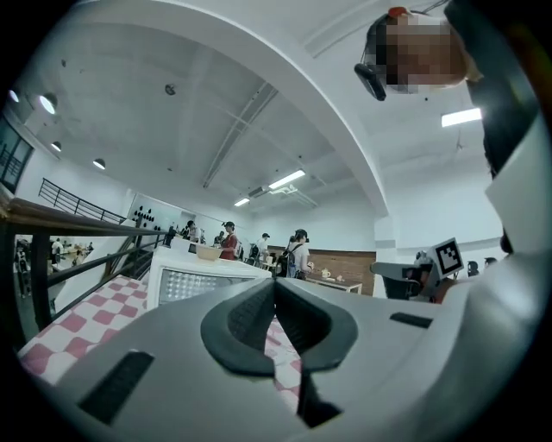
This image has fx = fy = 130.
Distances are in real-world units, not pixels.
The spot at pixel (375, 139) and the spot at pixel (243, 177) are 13.1 feet apart.
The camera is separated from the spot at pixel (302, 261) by 5.8 feet.
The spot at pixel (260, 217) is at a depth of 20.9 feet.
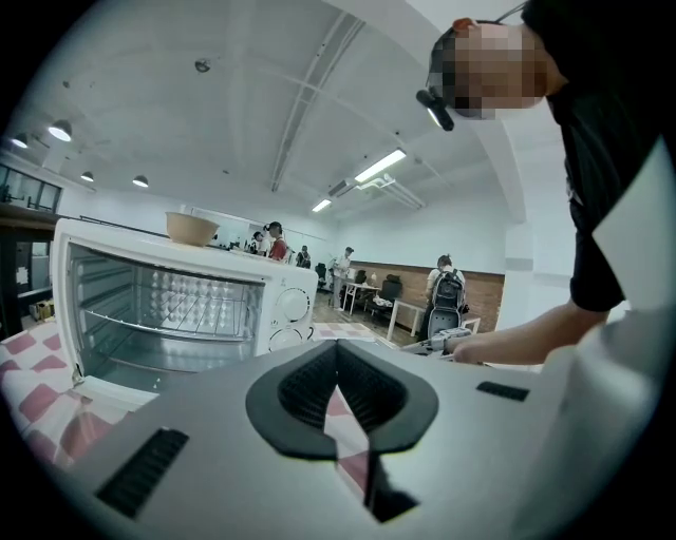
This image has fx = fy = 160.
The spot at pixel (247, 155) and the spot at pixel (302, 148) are 5.7 feet apart.
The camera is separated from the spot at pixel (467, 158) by 6.3 feet.
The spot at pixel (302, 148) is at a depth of 10.1 feet.
